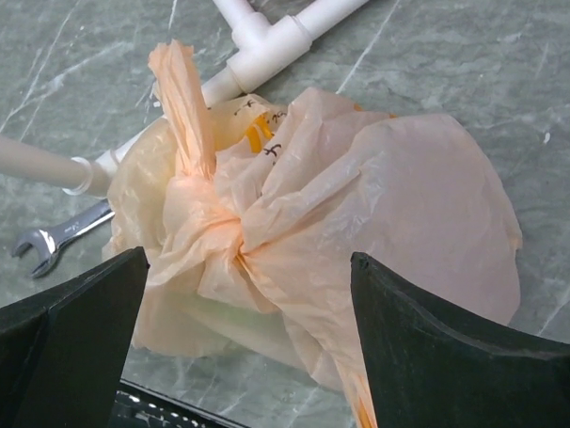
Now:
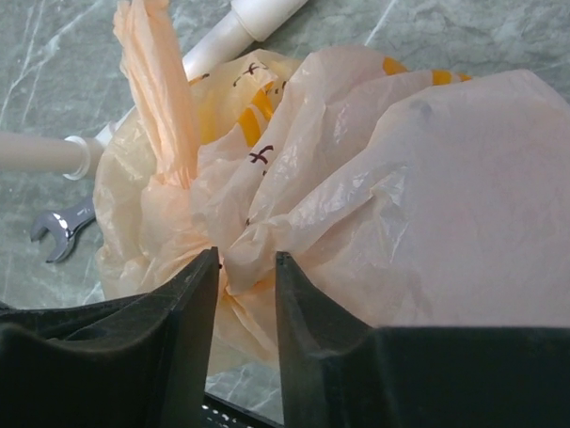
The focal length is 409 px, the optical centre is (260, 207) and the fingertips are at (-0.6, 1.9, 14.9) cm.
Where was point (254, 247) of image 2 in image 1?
[267, 214]
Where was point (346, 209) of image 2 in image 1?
[341, 182]
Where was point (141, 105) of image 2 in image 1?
[171, 119]
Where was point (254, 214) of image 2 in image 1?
[267, 188]
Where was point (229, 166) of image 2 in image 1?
[242, 161]
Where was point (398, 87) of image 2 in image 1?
[367, 119]
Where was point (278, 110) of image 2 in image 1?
[283, 123]
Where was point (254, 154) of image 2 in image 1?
[267, 149]
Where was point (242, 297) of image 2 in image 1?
[252, 254]
